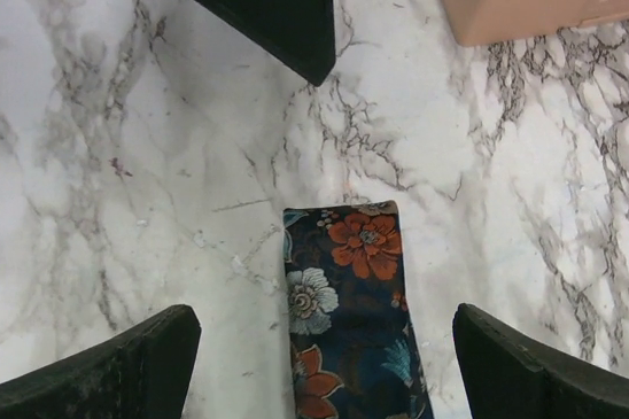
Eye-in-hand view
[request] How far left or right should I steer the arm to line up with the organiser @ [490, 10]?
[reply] 8.9 cm right.
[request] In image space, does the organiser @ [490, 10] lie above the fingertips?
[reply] Yes.
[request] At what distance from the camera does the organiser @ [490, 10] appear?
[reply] 24.2 cm.
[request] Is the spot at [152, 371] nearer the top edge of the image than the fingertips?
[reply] No.
